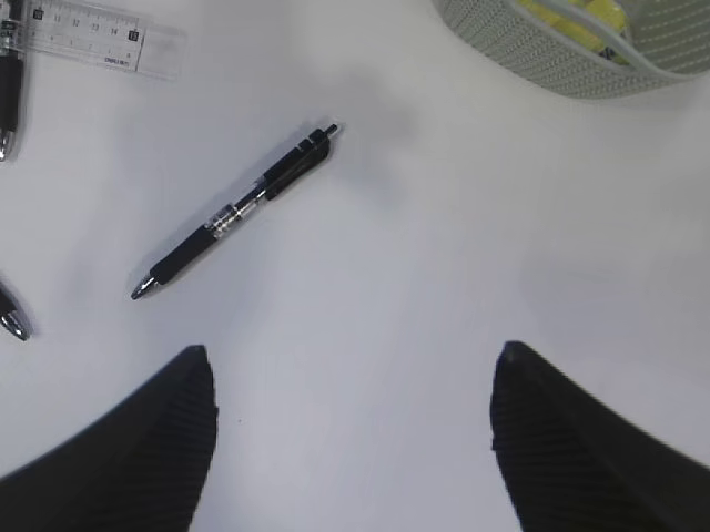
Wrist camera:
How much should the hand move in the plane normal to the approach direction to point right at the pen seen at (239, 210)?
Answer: The sideways and vertical offset from the gripper's axis to the pen seen at (239, 210) is 6.0 cm left and 3.4 cm down.
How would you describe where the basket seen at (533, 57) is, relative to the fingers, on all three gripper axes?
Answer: Head 10.2 cm right, 4.3 cm up and 20.9 cm forward.
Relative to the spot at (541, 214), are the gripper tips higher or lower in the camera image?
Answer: In the camera image, the gripper tips appear lower than the spot at (541, 214).
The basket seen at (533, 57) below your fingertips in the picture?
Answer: No.
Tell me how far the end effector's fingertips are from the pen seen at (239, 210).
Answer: My estimate: 19.9 cm.
